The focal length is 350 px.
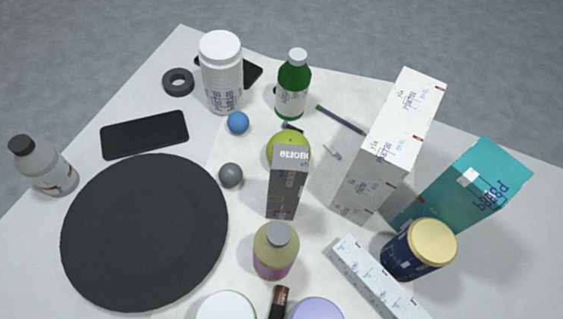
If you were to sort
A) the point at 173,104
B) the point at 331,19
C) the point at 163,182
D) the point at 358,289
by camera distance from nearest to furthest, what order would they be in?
the point at 358,289, the point at 163,182, the point at 173,104, the point at 331,19

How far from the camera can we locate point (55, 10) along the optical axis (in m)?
1.984

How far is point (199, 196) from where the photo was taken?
584 millimetres

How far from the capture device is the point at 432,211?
1.594ft

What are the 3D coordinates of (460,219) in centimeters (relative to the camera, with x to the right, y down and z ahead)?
(22.8, 7.7, 45.2)

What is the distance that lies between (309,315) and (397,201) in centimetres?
29.2

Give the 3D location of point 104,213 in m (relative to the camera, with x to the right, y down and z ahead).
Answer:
(-0.293, 0.088, 0.561)

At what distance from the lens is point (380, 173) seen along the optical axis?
443 mm

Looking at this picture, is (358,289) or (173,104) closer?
(358,289)

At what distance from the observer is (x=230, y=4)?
2.122 meters

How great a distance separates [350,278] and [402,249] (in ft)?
0.339

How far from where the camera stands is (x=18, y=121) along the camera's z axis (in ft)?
5.253

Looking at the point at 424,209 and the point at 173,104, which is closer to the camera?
the point at 424,209

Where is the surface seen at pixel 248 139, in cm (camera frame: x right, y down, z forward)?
(-6.4, -3.8, 65.8)

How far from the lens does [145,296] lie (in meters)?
0.499

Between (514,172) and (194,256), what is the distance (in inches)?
17.54

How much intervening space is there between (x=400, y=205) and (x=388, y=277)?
15.0 centimetres

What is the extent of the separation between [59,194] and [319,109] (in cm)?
49.4

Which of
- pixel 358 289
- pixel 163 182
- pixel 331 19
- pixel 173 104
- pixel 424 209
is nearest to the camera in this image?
pixel 424 209

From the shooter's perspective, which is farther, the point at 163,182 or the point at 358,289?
the point at 163,182

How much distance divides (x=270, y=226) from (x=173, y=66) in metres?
0.474

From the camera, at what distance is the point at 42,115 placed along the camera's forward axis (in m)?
1.630

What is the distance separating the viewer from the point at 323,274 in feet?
1.800
